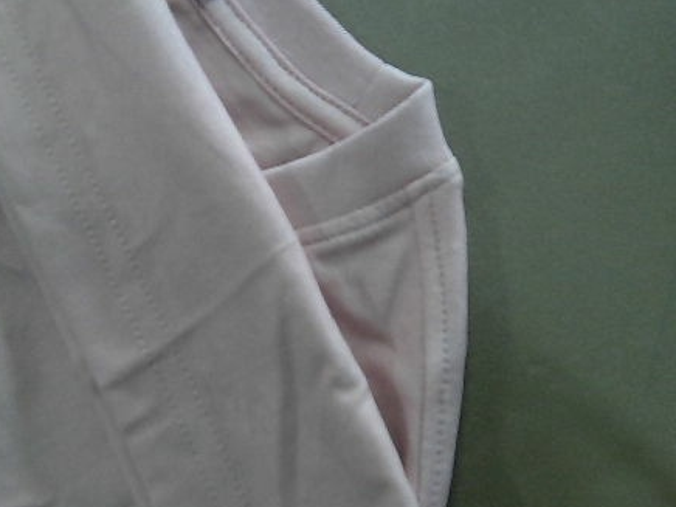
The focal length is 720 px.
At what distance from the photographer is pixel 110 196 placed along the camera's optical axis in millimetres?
168

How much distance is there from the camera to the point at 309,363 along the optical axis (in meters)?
0.162

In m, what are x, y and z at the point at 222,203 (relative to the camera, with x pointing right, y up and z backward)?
(-0.027, 0.011, -0.165)

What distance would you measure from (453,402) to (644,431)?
0.143ft

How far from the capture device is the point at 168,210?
0.166m

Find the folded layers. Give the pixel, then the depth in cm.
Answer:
(344, 487), 15.8 cm

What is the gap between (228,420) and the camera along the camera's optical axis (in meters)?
0.161

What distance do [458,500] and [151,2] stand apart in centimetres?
13.6

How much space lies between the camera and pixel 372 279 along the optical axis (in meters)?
0.168

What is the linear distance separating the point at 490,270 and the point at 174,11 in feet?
0.330

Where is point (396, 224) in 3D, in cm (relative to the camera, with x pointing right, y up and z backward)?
(1.4, 0.7, -16.9)

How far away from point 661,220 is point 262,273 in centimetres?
9.4

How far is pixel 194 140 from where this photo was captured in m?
0.166

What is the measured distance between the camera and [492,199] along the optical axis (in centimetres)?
17.2

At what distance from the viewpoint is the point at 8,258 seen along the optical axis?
0.555 ft
